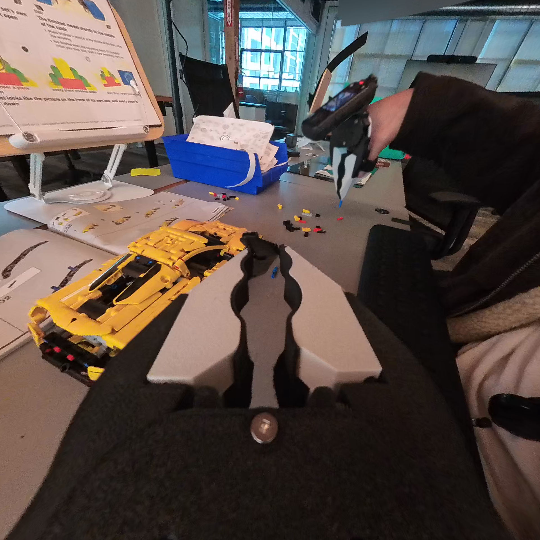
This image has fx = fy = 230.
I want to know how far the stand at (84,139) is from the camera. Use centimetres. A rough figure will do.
Roughly 36 cm.
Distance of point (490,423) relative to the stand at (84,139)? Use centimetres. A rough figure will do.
Around 60 cm, point to point.
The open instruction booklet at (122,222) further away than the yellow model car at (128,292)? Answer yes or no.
Yes.
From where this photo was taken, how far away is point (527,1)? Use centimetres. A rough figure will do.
Roughly 377 cm from the viewpoint.
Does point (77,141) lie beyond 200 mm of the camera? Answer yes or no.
Yes.
